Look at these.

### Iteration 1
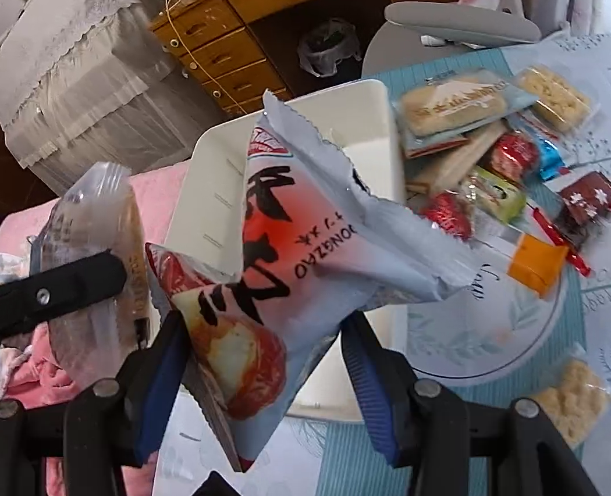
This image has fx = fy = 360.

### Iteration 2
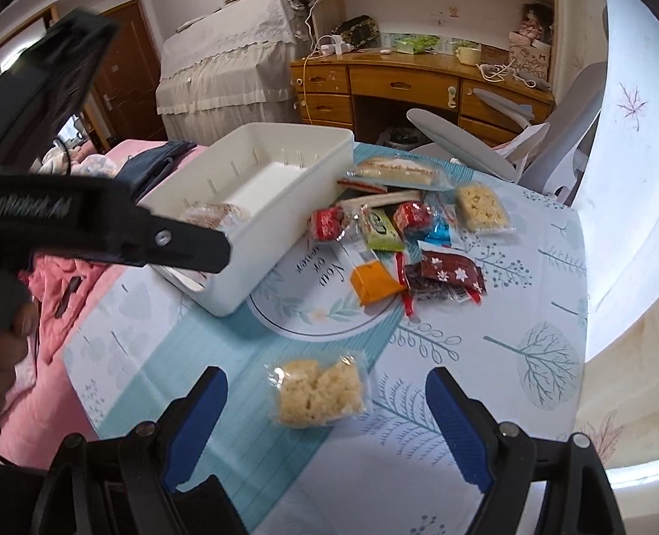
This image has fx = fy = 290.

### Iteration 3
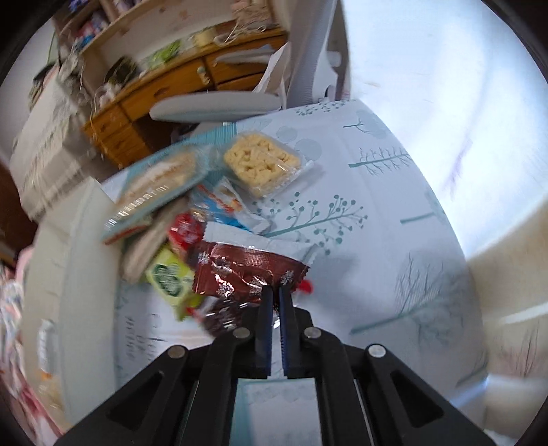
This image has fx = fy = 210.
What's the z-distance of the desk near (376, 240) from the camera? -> Approx. 172 millimeters.
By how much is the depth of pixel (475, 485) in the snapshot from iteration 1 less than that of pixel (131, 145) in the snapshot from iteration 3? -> 687 millimeters.
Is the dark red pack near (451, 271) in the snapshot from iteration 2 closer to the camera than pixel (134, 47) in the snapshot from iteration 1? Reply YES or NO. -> YES.
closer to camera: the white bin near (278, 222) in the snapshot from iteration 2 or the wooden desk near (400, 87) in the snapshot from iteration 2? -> The white bin.
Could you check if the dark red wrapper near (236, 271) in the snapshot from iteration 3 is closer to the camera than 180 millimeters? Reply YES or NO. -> YES.
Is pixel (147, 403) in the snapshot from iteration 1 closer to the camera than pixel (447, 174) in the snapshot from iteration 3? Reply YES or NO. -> YES.
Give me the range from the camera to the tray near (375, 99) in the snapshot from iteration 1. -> Approx. 350 millimeters.
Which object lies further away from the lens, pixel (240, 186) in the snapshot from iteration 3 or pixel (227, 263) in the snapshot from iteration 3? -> Pixel (240, 186) in the snapshot from iteration 3.
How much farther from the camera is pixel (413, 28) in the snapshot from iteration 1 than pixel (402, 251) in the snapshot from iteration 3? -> 244 millimeters.
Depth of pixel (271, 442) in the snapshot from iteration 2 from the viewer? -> Approx. 218 millimeters.
